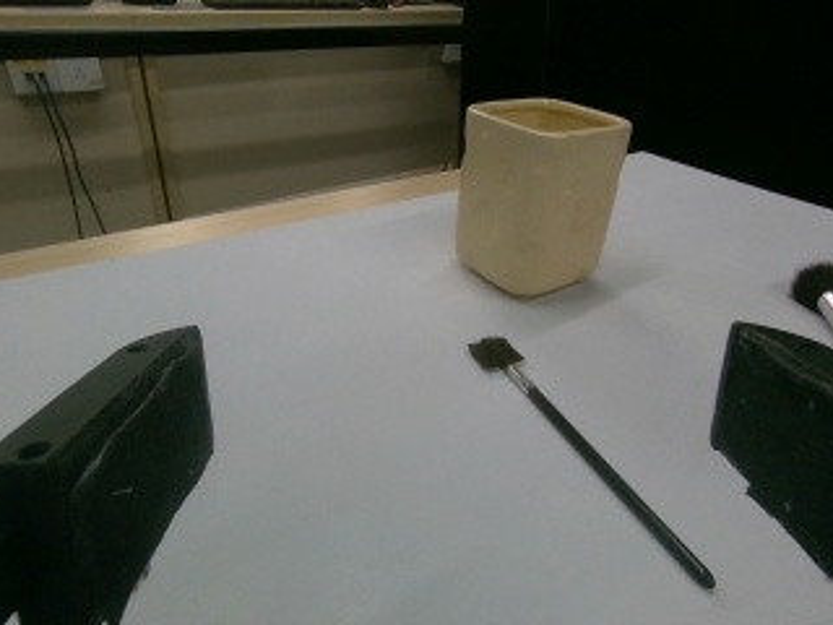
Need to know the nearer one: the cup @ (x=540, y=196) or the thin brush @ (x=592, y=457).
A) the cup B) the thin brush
B) the thin brush
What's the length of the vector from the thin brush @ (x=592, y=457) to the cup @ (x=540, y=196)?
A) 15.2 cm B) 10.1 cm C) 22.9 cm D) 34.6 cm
A) 15.2 cm
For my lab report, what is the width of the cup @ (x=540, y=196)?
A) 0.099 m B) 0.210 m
A) 0.099 m
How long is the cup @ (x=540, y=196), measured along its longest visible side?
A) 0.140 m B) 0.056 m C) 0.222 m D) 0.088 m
A) 0.140 m
